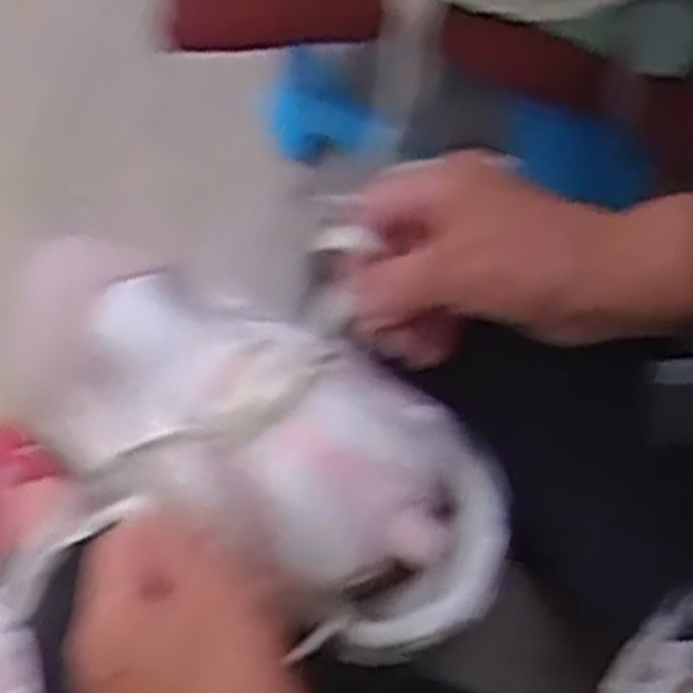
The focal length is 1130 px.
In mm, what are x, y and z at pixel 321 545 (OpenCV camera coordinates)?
(-10, 81, 458)

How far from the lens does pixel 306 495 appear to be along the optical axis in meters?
0.462

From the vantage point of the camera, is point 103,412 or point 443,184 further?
point 103,412

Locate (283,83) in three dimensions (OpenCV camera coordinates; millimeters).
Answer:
(-48, -202, 900)

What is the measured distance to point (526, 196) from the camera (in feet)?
1.391

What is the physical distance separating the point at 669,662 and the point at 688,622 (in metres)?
0.022

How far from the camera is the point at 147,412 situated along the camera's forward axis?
49.7cm

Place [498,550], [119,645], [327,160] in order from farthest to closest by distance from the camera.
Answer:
[327,160] → [498,550] → [119,645]

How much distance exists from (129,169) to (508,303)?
629 mm

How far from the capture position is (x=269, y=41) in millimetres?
732

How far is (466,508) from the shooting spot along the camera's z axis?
0.476 m

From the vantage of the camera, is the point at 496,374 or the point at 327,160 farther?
the point at 327,160

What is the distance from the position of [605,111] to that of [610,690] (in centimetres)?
37.0

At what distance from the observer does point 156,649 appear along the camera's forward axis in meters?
0.365

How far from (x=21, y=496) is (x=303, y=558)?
0.423m

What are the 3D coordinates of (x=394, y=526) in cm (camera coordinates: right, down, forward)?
(2.0, 7.4, 46.1)

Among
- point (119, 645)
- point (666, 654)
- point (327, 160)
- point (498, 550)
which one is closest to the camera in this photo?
point (119, 645)

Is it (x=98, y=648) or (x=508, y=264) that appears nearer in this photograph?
(x=98, y=648)

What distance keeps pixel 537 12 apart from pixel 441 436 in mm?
271

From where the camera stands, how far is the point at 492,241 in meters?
0.422

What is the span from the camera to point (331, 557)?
459mm

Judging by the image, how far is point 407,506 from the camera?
46.3cm

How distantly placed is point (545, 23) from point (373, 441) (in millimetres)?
281
